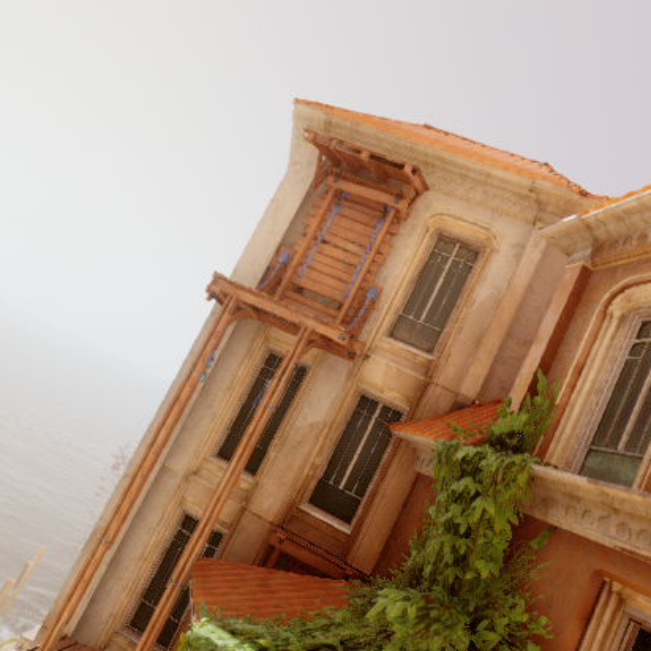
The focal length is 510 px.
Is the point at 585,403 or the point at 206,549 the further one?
the point at 206,549

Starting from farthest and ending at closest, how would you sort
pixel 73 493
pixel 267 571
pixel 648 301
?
1. pixel 73 493
2. pixel 267 571
3. pixel 648 301

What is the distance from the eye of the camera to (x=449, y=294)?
1090 cm

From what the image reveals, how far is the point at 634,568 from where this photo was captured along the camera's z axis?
4744 mm

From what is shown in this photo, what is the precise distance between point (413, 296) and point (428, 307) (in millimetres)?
433

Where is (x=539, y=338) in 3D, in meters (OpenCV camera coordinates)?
(3.28, 0.23, 7.70)

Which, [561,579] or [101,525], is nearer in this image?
[561,579]

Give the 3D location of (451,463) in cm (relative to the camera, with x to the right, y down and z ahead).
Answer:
(186, 206, 723)

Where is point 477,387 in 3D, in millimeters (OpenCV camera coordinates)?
(2946, 1228, 9599)

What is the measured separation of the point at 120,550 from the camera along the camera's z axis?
32.4 ft

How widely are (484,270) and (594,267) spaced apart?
2872 mm

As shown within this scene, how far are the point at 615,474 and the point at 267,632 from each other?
4.84 meters

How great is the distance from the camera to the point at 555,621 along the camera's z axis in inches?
203

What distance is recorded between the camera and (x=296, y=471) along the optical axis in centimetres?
978

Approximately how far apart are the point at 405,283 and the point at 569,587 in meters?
6.81

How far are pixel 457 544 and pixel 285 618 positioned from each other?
2.69 m

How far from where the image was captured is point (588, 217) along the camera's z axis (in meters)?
7.66

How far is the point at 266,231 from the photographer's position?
11.5m

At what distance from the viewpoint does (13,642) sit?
100 ft

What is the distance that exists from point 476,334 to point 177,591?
7.23m

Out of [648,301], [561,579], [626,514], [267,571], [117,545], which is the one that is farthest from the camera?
[117,545]

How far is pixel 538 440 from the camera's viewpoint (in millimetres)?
6764

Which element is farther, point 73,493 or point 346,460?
point 73,493
